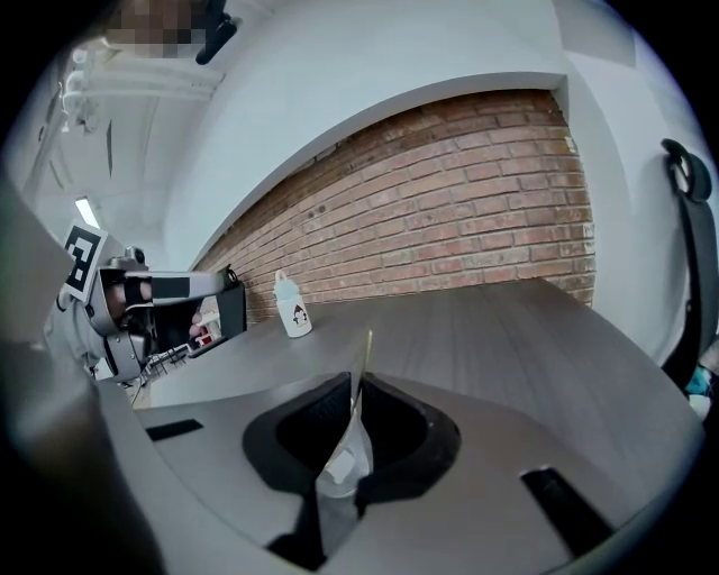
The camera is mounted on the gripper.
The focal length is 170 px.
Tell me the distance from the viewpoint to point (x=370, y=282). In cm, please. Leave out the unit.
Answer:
71.8
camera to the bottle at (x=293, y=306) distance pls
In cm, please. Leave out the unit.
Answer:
50.2
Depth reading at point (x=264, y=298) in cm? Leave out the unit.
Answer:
111.9
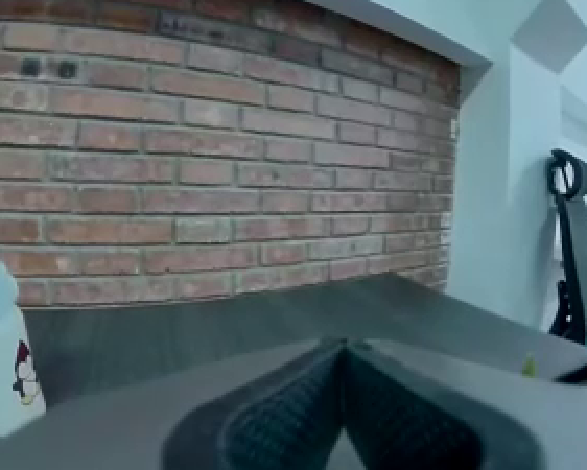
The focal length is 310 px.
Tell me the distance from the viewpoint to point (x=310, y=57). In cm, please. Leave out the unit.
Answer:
65.7
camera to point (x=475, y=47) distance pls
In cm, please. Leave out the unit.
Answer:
69.8
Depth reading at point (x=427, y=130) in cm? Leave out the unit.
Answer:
84.2
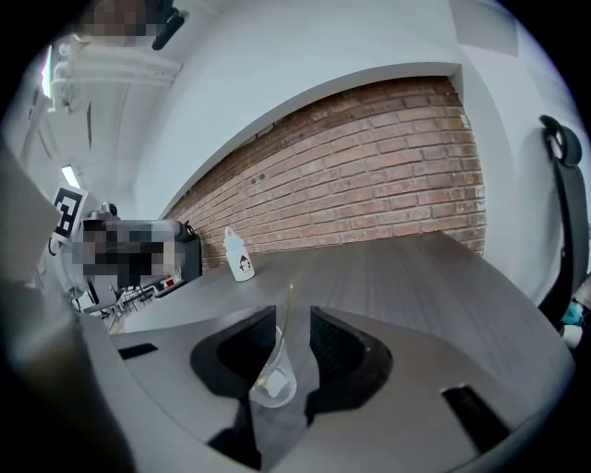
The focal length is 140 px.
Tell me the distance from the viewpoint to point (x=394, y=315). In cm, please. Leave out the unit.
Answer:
20.3
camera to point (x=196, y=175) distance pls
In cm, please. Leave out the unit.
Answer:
82.8
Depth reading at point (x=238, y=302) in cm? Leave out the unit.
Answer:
38.7
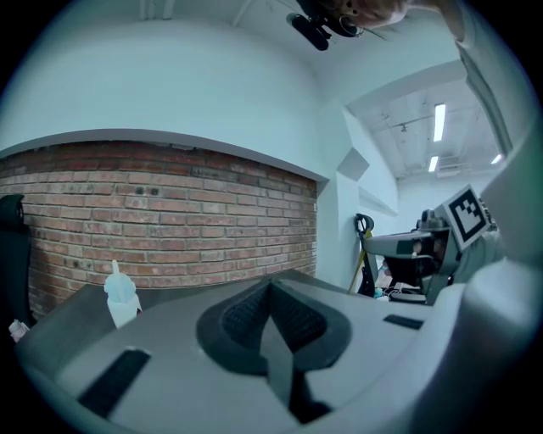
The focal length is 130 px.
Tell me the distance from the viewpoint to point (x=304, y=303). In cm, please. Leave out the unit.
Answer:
6.8
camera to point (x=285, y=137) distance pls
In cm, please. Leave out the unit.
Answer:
68.5
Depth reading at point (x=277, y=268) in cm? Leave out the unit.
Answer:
78.0
